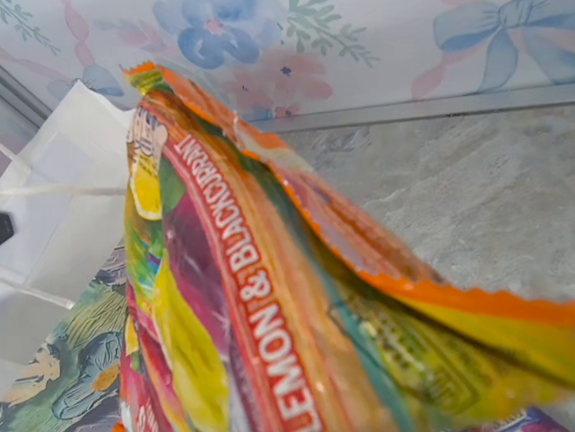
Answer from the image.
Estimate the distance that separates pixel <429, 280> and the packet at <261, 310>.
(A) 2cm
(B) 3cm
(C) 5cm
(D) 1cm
(B)
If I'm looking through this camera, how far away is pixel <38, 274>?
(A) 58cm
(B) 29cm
(B)
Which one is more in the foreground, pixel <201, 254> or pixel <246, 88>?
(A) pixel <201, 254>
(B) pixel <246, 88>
(A)
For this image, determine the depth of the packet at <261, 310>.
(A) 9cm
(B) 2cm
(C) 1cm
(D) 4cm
(A)
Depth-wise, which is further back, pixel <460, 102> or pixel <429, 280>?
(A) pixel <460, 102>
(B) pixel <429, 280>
(A)
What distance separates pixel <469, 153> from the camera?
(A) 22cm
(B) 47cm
(B)
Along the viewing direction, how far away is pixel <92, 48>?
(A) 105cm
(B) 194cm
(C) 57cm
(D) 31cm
(C)
